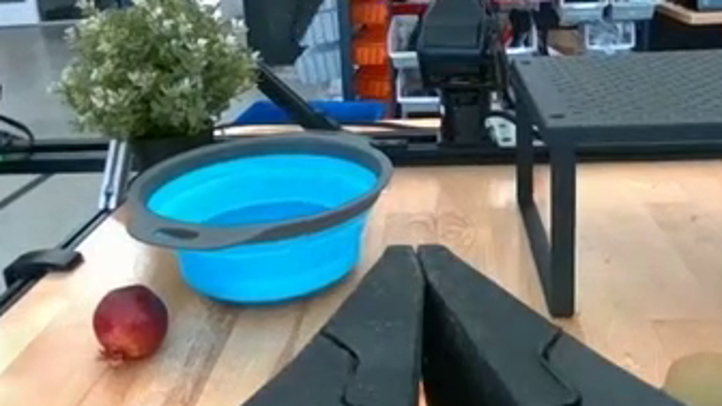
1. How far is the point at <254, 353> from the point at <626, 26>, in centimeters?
209.4 cm
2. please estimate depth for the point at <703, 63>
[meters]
0.548 m
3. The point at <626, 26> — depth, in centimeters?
221.5 cm
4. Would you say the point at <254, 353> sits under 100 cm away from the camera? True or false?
true
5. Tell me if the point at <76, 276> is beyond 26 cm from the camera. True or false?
true
